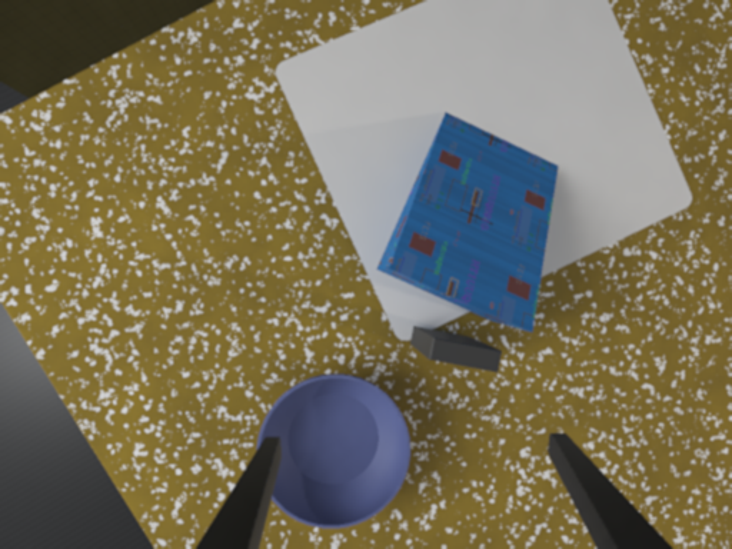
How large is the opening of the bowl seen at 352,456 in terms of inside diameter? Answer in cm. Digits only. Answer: 12.6
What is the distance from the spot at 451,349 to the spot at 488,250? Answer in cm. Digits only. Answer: 8.8
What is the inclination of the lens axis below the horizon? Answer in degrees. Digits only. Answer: 85
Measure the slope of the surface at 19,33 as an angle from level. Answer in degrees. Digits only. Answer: 90
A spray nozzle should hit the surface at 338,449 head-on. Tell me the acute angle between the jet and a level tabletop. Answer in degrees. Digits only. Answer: 90
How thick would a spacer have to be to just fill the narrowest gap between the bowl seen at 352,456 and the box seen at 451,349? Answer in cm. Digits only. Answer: 4.7
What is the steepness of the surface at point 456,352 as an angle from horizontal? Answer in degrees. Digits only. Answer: 0
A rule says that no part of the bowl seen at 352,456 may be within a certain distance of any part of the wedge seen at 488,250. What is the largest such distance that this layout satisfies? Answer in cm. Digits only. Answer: 9.3
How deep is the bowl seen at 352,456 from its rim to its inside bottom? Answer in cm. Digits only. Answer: 3.3
